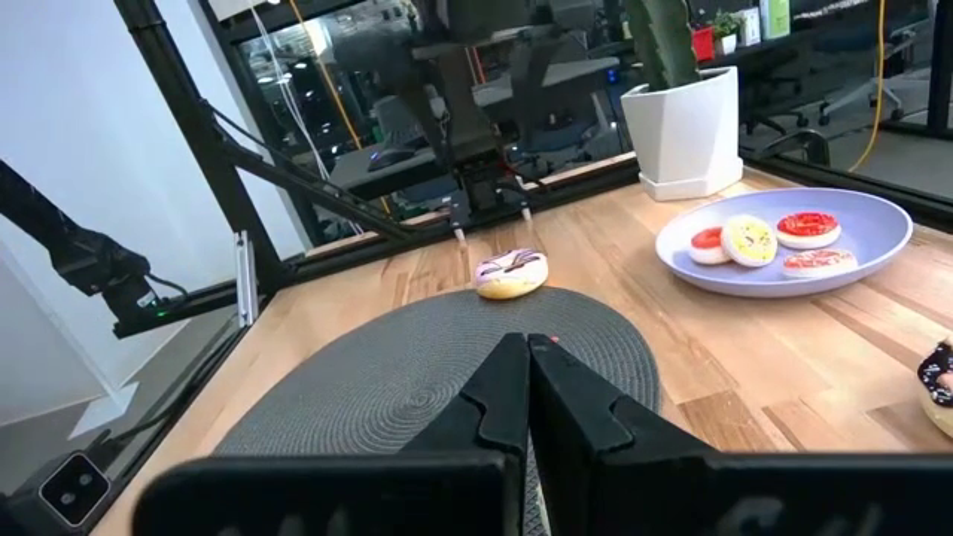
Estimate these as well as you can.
What is the position of the white-purple sprinkled donut relative to the gripper's fingertip point, as x, y, z in m with camera axes x right, y down, z forward?
(0.016, -0.014, 0.385)
